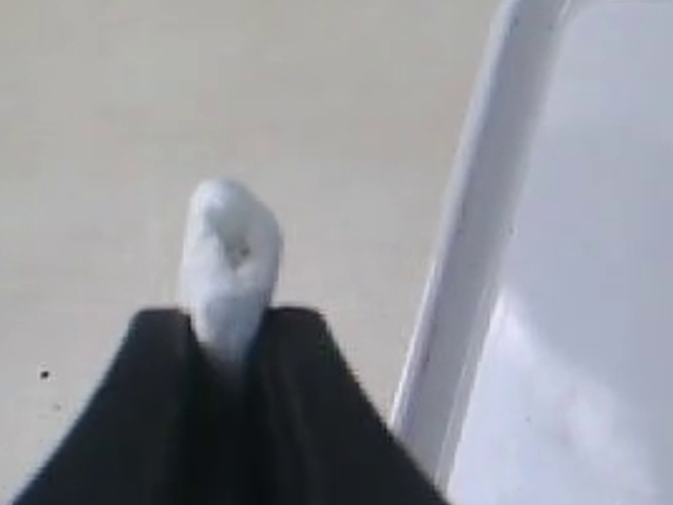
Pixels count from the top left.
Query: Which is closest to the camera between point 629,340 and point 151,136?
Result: point 629,340
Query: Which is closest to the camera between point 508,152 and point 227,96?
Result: point 508,152
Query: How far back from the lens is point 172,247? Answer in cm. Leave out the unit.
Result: 46.9
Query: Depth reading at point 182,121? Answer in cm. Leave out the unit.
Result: 48.9
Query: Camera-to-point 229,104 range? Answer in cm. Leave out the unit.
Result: 47.4
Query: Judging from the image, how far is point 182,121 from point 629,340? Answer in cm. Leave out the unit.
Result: 21.5
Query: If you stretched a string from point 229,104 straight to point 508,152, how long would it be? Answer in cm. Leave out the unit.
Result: 13.4
